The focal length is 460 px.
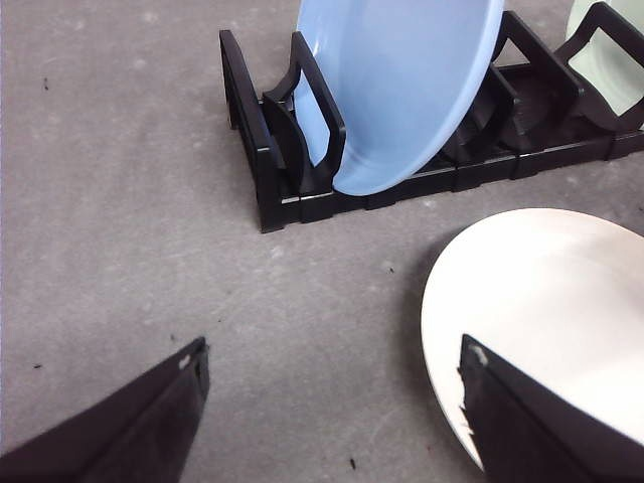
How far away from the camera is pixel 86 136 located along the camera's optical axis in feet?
1.173

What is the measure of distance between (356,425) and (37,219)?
0.817 feet

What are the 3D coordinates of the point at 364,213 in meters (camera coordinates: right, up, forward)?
(0.022, 0.020, 0.341)

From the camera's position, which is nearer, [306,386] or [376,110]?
[306,386]

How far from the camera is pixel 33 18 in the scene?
0.437 metres

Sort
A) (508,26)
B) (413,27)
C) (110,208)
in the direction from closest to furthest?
1. (413,27)
2. (110,208)
3. (508,26)

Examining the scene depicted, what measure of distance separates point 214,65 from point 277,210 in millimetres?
192

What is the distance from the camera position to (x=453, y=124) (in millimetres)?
238

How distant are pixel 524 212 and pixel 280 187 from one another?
17.2 cm

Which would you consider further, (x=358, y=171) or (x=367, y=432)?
(x=358, y=171)

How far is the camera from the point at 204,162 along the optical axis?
13.93 inches

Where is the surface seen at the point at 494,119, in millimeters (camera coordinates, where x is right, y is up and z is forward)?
(116, 89, 335)

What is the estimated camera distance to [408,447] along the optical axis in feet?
0.827

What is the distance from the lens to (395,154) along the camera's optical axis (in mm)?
292

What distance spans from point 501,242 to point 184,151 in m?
0.247

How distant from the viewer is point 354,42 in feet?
1.144

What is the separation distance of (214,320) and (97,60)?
0.281 m

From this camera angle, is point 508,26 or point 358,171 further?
point 508,26

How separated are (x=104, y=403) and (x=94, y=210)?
0.869 feet

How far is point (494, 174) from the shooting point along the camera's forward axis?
36.5 centimetres

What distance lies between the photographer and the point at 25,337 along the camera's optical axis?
0.870ft

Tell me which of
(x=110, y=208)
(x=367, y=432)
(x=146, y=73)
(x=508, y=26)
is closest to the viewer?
(x=367, y=432)

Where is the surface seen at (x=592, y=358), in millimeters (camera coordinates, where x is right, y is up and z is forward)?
(160, -73, 286)
